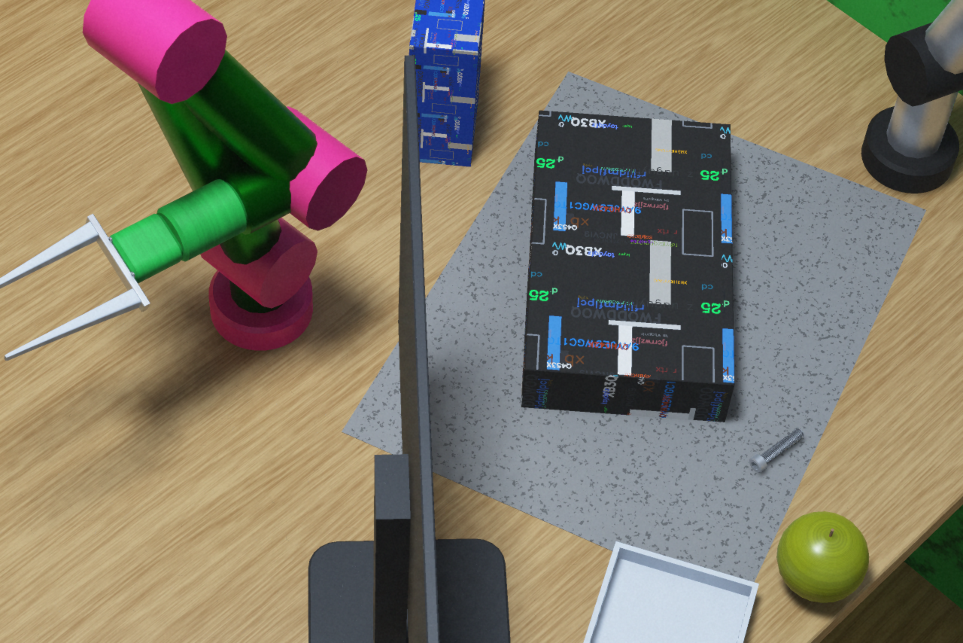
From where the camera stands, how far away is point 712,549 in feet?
6.023

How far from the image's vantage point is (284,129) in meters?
1.673

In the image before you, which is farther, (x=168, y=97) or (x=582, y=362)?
(x=582, y=362)

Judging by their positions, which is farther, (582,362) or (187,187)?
(187,187)

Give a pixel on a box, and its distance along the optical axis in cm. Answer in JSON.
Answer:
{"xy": [630, 268], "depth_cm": 193.4}

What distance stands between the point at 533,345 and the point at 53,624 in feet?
1.584

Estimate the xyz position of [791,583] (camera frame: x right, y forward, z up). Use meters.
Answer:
(0.263, 1.781, -0.222)

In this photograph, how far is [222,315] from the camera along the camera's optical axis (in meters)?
1.917

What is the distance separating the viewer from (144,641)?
1.759 meters

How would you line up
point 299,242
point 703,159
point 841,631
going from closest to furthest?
point 299,242 → point 703,159 → point 841,631

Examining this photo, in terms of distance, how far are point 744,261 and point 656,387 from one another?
0.700ft

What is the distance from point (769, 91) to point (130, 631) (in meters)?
0.866

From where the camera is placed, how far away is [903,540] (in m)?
1.850

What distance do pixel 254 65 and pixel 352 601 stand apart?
0.630 m

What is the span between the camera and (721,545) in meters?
1.839

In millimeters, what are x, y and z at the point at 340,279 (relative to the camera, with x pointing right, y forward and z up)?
(-134, 1989, 40)

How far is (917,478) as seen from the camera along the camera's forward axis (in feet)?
6.198

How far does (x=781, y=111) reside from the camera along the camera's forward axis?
84.24 inches
